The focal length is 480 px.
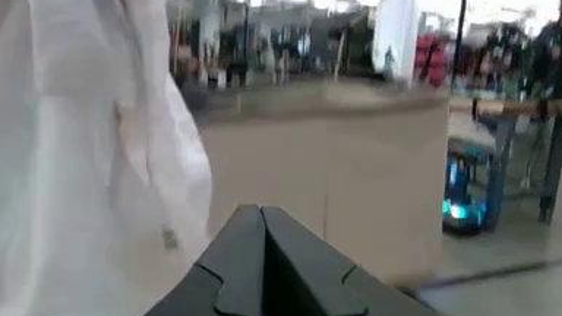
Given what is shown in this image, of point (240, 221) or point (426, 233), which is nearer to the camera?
point (240, 221)

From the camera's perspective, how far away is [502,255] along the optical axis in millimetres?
3424

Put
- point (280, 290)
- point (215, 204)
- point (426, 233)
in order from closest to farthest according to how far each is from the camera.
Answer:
point (280, 290)
point (215, 204)
point (426, 233)

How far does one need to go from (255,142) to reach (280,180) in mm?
47

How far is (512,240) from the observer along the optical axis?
11.994 ft

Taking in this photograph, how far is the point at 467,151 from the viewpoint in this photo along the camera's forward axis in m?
3.552

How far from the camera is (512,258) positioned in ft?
11.104

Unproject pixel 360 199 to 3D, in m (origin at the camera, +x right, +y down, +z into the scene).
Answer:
(0.080, 0.043, 0.510)

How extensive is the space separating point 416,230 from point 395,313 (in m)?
0.509

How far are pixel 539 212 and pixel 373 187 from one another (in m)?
4.198

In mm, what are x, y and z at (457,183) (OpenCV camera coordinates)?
(1252, 183, 3657)

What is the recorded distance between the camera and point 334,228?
0.507 meters

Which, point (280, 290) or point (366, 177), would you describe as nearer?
point (280, 290)

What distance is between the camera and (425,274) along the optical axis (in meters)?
0.575

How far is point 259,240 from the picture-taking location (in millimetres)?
85

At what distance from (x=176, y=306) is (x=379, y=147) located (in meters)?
0.455

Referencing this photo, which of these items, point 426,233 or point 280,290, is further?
point 426,233

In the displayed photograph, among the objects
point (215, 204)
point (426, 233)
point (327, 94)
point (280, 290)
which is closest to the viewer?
point (280, 290)

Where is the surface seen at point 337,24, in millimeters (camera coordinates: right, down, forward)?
(561, -1380, 5004)

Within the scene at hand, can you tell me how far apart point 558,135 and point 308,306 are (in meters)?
4.402

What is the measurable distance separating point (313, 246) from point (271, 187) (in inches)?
15.07

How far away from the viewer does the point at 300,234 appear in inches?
3.51

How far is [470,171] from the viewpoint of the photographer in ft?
11.934
